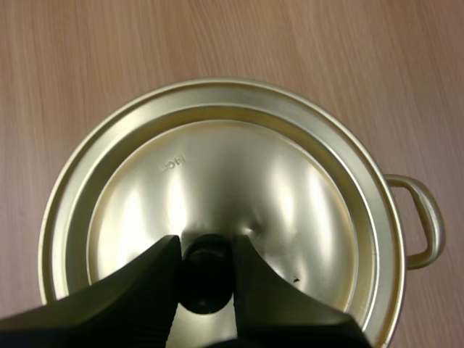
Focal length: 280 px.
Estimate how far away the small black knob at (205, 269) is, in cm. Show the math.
Real size ≈ 3.3 cm
Endpoints: (205, 235), (205, 314)
Size in the image = 314 - 235 = 79 px
Depth = focal length × real size / size in the image = 280 × 3.3 / 79 = 11.7 cm
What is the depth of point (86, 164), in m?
0.145
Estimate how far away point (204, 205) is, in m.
0.145
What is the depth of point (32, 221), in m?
0.268
